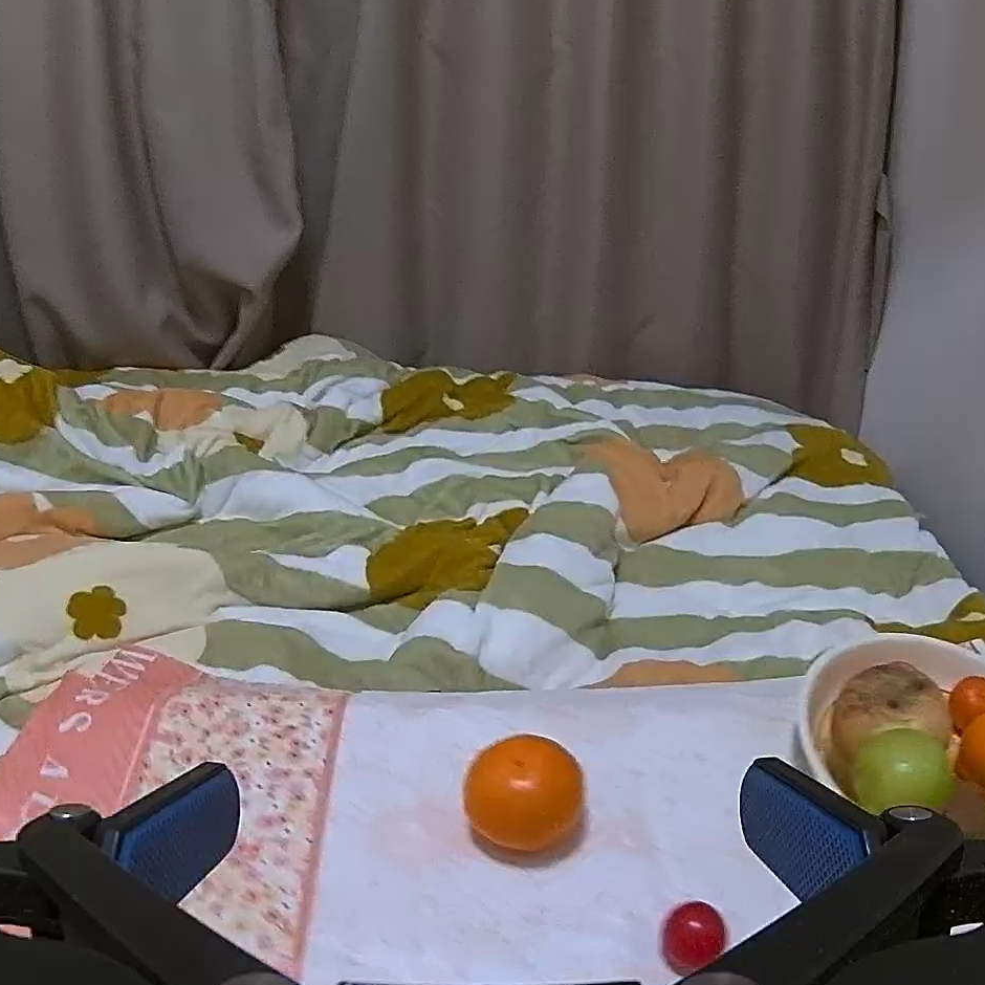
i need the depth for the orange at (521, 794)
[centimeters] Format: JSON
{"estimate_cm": 36}
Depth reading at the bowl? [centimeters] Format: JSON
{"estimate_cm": 46}
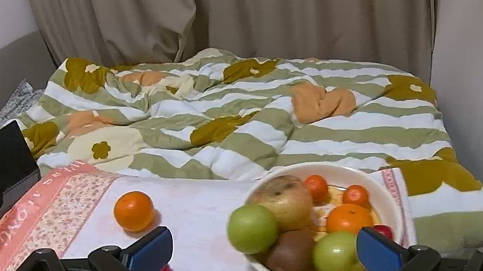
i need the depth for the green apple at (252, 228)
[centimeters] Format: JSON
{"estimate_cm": 30}
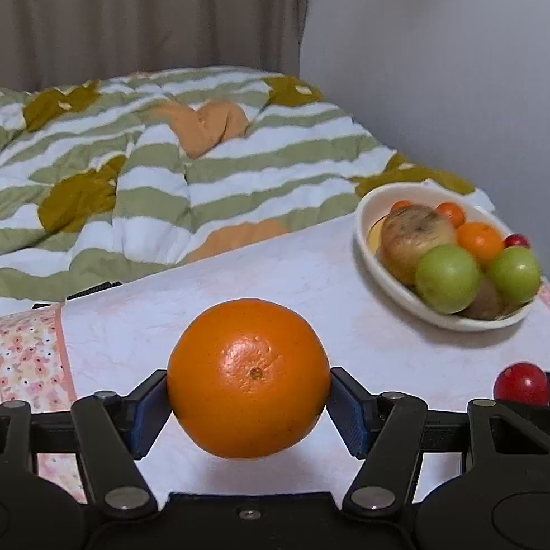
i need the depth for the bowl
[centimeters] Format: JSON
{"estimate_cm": 41}
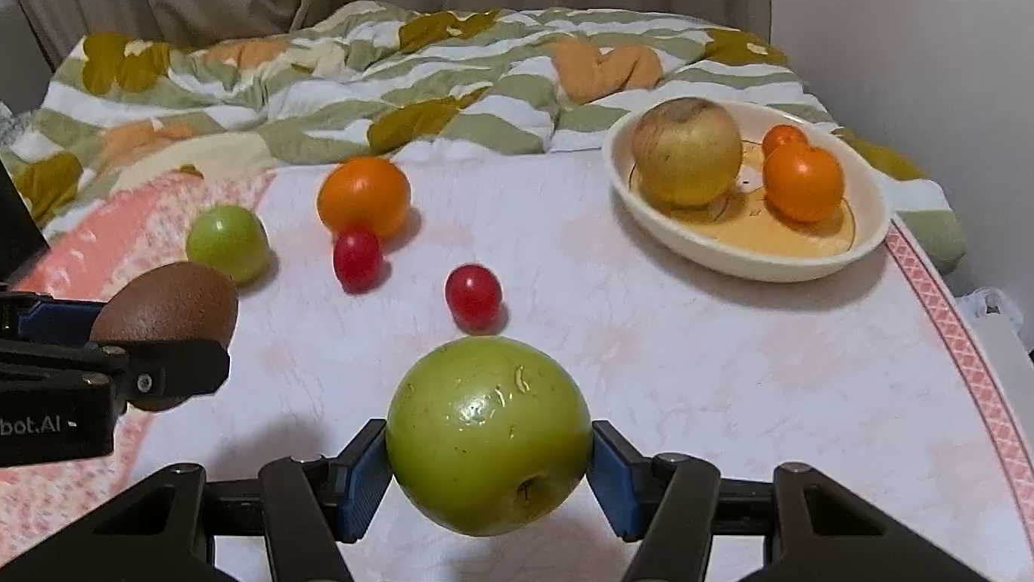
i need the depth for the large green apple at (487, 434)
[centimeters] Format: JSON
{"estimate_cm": 11}
